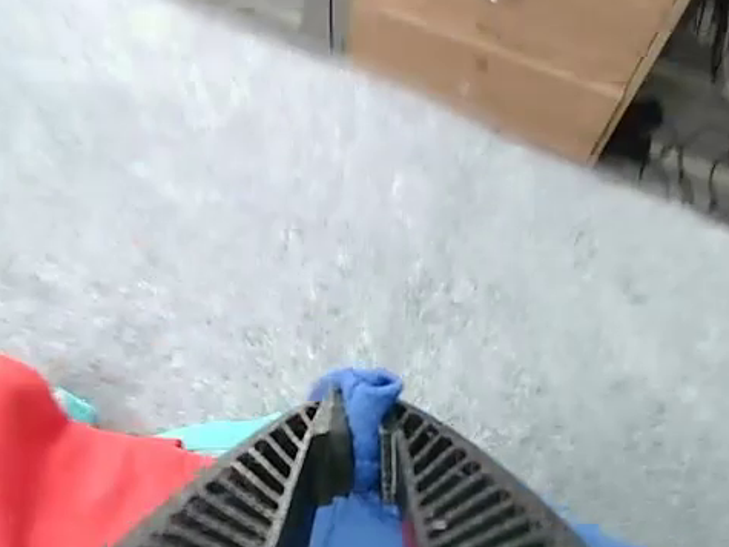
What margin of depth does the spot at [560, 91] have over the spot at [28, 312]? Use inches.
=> 31.8
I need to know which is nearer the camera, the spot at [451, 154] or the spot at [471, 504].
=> spot at [471, 504]
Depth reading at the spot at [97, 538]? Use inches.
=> 11.1
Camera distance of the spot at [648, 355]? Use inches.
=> 14.8
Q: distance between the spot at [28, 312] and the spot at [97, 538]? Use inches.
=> 5.2
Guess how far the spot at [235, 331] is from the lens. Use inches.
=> 14.3
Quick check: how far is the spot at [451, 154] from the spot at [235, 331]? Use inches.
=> 6.6
